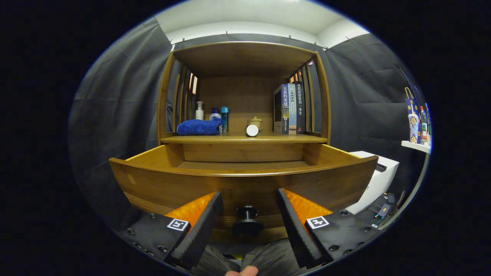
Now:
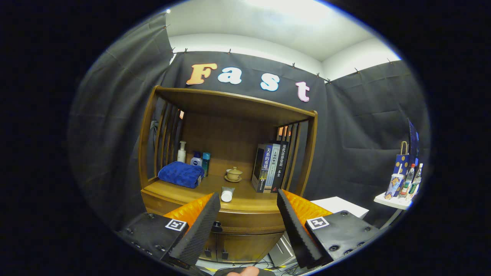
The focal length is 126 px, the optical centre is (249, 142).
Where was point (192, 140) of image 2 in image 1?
[209, 99]
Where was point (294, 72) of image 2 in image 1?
[292, 42]
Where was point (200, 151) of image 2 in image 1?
[218, 106]
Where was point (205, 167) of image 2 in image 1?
[225, 121]
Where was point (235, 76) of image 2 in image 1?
hidden
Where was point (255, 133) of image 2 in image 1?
[269, 86]
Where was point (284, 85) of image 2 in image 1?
hidden
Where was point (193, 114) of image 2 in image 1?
[207, 78]
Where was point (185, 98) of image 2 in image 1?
[198, 53]
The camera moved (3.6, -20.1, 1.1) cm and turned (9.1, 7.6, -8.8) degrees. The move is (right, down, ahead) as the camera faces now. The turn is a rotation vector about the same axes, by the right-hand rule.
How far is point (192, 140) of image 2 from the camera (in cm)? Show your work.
In image 1: (209, 99)
Lens distortion: too large to triangulate
Estimated depth ≈ 66.6 cm
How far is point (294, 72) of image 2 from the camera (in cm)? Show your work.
In image 1: (292, 42)
Lens distortion: too large to triangulate
Estimated depth ≈ 147.4 cm
